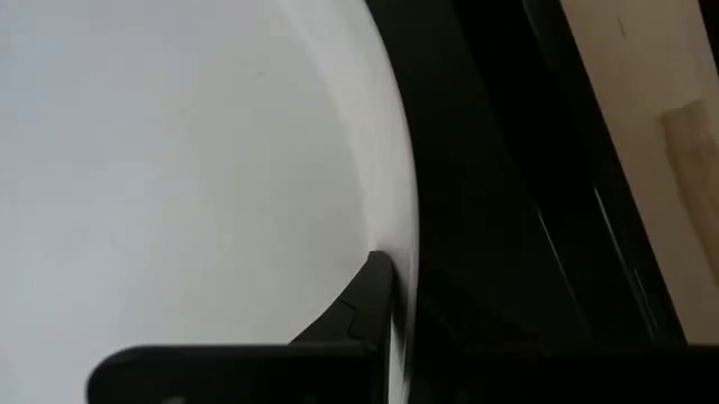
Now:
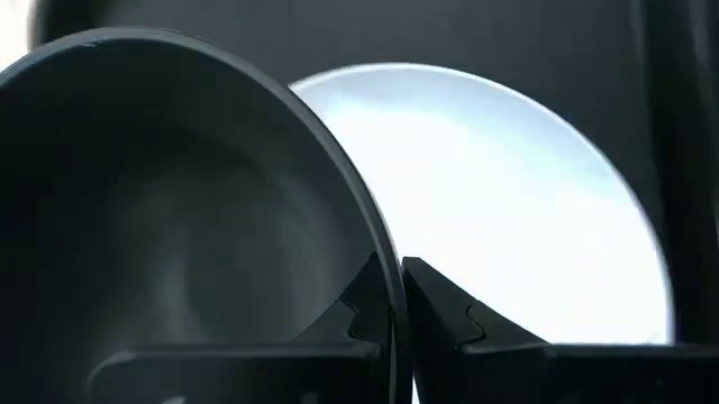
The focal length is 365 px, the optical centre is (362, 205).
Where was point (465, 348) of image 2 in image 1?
on the gripper
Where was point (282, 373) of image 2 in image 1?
on the gripper
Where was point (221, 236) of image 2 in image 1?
out of view
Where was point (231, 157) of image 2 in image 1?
out of view
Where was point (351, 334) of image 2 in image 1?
on the gripper
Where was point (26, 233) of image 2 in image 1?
out of view
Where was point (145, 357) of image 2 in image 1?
on the gripper
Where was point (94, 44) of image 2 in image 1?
out of view
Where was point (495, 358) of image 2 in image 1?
on the gripper
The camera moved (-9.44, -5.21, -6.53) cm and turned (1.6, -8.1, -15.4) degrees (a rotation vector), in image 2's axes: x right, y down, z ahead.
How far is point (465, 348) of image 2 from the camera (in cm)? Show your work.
Same point in image 1: it moves with the camera, so can't triangulate
Depth ~ 5.5 cm
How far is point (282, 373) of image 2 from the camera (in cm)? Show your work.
Same point in image 1: it moves with the camera, so can't triangulate
Depth ~ 3.5 cm
